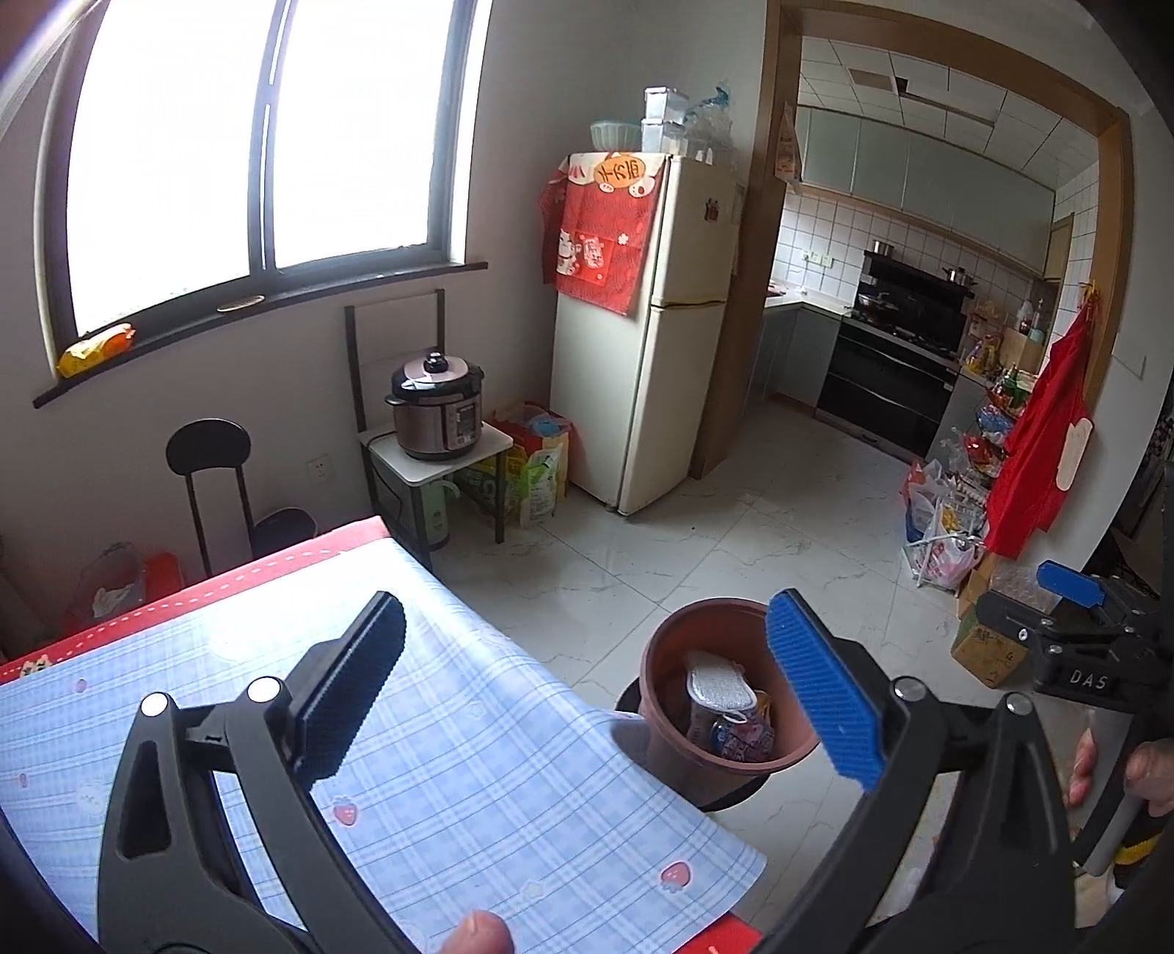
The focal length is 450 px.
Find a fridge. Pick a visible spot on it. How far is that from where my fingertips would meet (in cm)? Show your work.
Where the fingertips would meet: pixel (586, 588), depth ≈ 13.1 cm
Fridge: pixel (629, 379), depth ≈ 155.4 cm
Ahead = object depth - fingertip depth = 155.4 - 13.1 = 142.3 cm
Right of the fingertips ≈ 14.7 cm
Down from the fingertips ≈ -35.4 cm
Straight-line distance = sqrt(ahead^2 + right^2 + down^2) = sqrt(142.3^2 + 14.7^2 + (-35.4)^2) = 147.4 cm
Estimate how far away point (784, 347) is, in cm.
293.9
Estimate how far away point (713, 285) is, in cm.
153.6
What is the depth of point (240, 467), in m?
0.797
